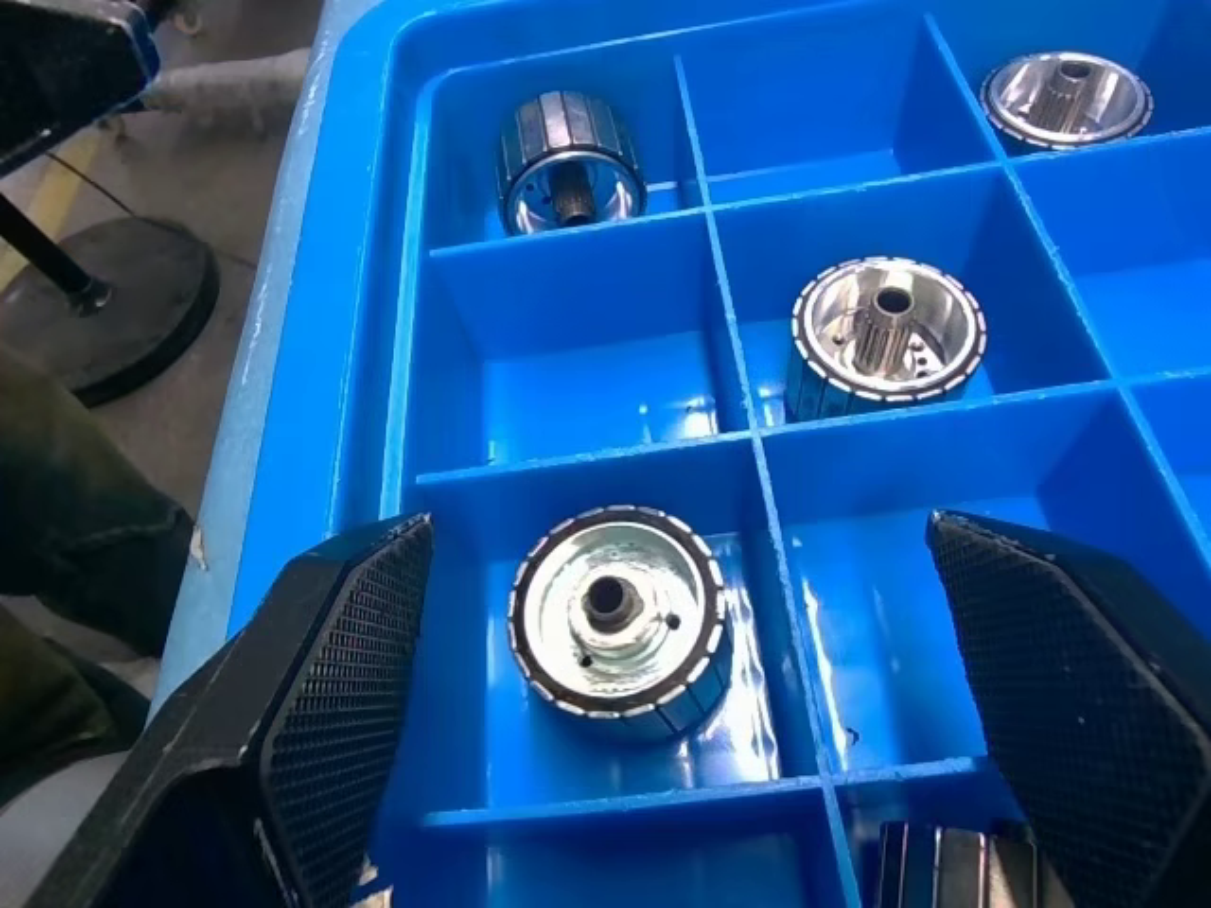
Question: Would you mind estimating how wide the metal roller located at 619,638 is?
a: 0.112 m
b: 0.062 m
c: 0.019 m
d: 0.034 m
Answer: d: 0.034 m

